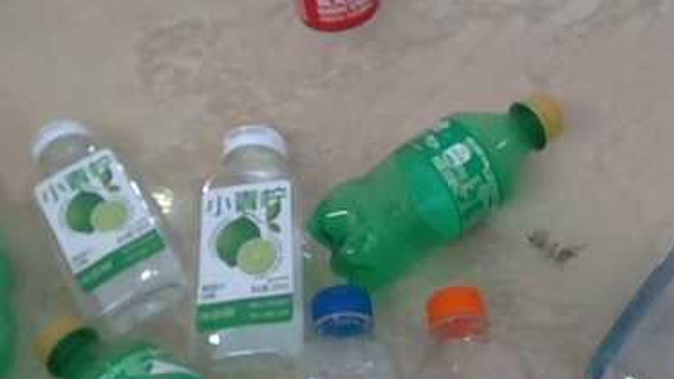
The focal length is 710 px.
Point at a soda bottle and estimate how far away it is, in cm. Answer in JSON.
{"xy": [450, 177], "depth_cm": 38.0}
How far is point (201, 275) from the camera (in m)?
0.390
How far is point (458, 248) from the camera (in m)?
0.424
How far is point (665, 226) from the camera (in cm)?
41.3
